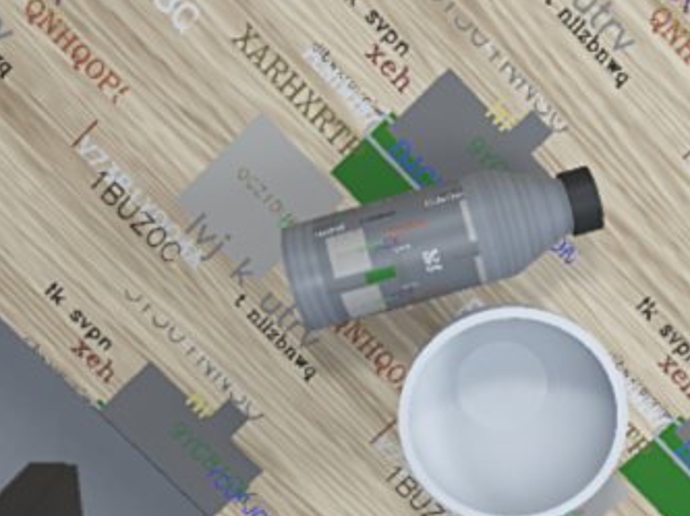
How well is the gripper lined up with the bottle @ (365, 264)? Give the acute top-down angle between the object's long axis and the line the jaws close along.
17°
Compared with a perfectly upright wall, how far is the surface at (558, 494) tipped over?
7°
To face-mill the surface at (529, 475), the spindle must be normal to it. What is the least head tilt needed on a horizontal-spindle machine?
27°
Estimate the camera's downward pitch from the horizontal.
80°
